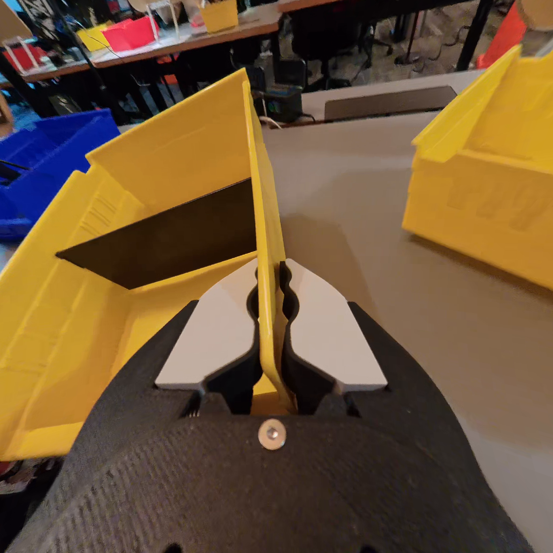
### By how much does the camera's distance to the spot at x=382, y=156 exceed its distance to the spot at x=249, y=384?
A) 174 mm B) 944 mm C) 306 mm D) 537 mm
C)

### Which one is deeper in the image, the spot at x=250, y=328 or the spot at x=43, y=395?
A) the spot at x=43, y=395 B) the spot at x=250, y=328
A)

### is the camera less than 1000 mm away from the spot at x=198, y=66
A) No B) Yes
A)

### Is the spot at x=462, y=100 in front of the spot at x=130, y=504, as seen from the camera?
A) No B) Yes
A)

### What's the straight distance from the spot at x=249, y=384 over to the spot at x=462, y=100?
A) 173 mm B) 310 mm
B)

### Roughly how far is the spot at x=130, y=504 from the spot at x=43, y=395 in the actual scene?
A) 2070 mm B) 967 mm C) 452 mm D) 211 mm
D)

